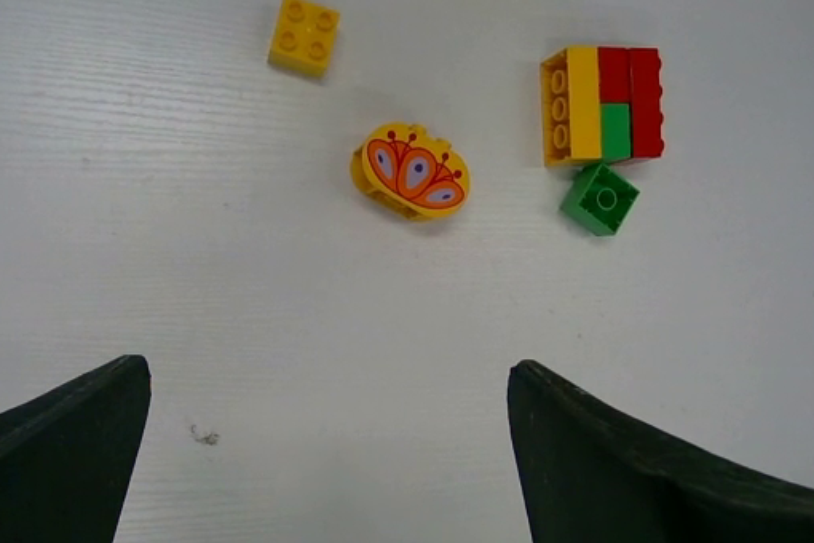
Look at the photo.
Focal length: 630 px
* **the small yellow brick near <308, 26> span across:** 1.3 inches
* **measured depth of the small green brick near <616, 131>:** 13.9 inches
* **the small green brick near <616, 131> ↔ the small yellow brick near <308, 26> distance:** 7.2 inches
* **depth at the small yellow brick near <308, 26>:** 12.9 inches
